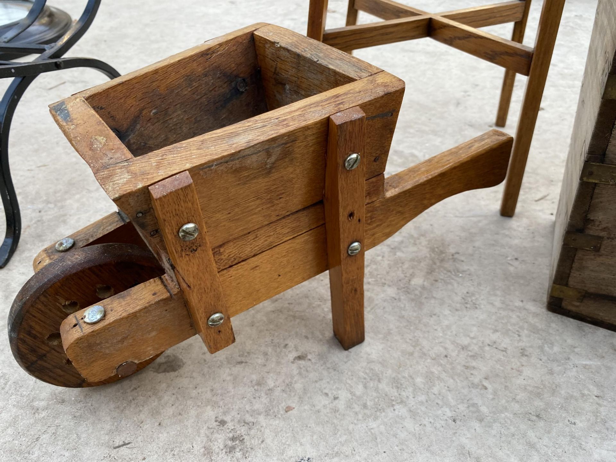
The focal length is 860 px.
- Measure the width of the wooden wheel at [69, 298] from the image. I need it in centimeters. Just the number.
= 12.9
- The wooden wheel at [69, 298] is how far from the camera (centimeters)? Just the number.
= 68.7
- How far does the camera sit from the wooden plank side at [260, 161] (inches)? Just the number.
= 24.2
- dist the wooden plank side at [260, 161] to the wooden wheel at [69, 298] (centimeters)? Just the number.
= 20.1
